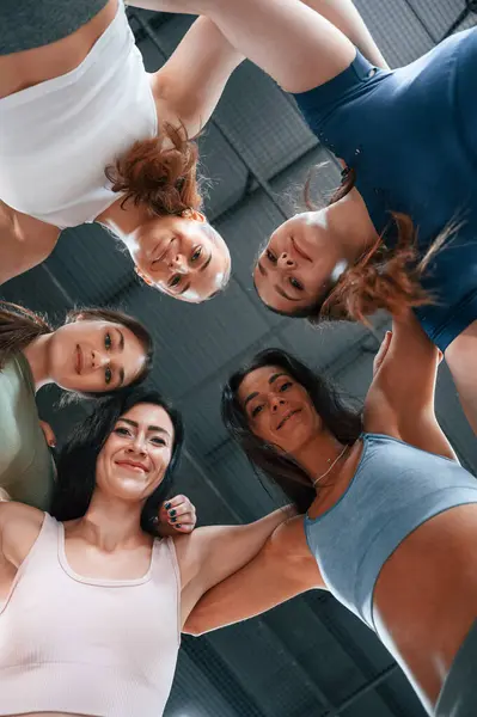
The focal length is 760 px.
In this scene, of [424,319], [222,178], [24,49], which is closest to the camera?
[24,49]

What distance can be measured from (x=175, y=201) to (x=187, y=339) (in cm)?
189

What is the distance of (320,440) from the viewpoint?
2.75 metres

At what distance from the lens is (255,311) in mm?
4336

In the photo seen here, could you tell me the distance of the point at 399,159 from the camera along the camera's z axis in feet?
7.38

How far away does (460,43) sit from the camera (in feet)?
7.30

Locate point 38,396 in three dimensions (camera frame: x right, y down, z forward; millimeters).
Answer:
(-1150, 217, 4379)

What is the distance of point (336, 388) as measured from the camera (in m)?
3.12

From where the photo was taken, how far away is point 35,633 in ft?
7.80

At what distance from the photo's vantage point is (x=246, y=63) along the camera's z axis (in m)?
4.16

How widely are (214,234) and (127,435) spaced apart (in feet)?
2.62

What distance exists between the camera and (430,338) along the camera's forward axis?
8.12 feet

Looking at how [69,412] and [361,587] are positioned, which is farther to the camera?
[69,412]

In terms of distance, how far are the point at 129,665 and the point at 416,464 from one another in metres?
1.10

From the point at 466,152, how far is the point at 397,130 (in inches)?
8.3

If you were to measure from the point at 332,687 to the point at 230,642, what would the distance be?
0.69 m

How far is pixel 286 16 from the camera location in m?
2.25

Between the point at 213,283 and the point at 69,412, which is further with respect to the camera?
the point at 69,412

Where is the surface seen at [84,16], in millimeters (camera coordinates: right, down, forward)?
(-401, -892, 1979)

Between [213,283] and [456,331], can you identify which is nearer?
[456,331]

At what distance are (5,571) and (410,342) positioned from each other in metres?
1.60

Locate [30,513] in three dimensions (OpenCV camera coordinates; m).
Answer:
(-0.74, 0.55, 2.70)

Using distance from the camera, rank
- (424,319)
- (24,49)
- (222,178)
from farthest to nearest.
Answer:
(222,178)
(424,319)
(24,49)
